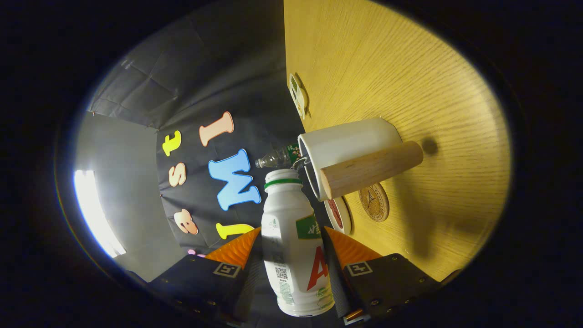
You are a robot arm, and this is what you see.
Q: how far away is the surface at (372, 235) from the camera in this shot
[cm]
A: 22.1
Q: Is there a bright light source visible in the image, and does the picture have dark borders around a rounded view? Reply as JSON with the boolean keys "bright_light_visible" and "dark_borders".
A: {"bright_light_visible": true, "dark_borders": true}
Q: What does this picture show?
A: A gripper with orange fingers holds a white bottle near a white container with a wooden bar, with colorful letters on a dark surface and a wood-grain surface alongside.
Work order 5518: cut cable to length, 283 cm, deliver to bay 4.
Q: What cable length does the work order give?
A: 283 cm
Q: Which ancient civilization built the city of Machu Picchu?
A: Machu Picchu was built by the Inca.
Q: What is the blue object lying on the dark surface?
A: It is a blue letter shape that looks like a W or an M, depending on which way up it is read.
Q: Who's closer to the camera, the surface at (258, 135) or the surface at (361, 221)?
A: surface at (361, 221)
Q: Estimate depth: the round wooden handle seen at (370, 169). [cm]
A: 7.3
